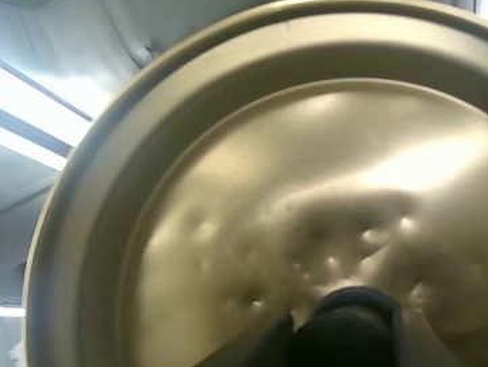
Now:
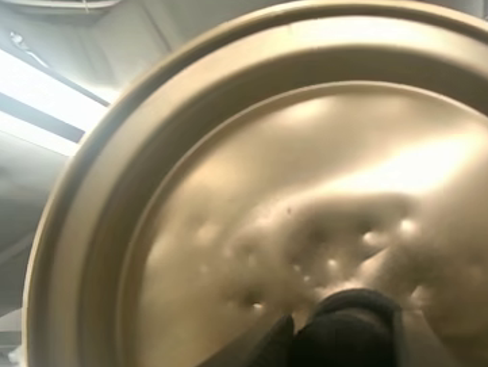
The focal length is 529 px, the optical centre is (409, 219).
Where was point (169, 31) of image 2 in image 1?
[122, 20]
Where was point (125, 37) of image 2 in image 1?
[74, 23]
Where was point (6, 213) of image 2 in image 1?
out of view
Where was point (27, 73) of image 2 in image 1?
out of view
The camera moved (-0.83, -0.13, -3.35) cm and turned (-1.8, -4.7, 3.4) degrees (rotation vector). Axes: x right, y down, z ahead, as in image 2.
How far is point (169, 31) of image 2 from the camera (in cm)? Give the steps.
In image 1: (122, 20)
Lens distortion: small
With the camera's turn undone = (122, 20) rotated by (1.8, 4.7, -3.4) degrees = (162, 25)
Parallax in x = 162 - 169 = -7 px, too small to triangulate
Estimated depth ≈ 189.7 cm
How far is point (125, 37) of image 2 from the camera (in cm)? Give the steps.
In image 1: (74, 23)
Lens distortion: too large to triangulate
Estimated depth ≈ 191.4 cm
